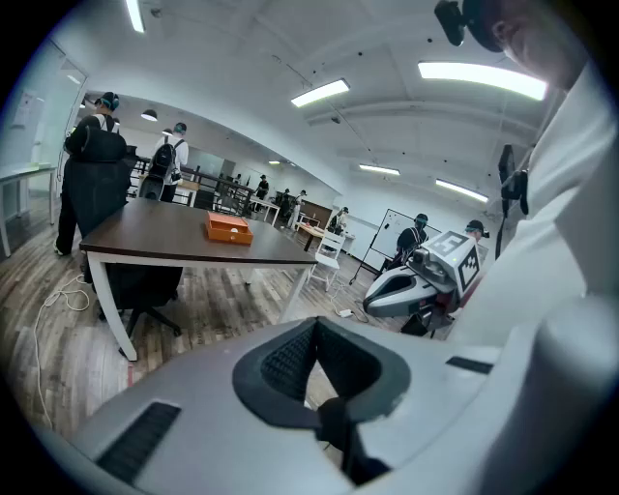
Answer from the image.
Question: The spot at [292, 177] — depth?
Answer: 557.2 cm

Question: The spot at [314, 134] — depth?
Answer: 395.7 cm

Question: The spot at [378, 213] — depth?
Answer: 469.2 cm

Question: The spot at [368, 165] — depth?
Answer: 368.6 cm

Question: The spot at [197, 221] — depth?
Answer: 78.8 cm

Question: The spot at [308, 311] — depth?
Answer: 168.6 cm

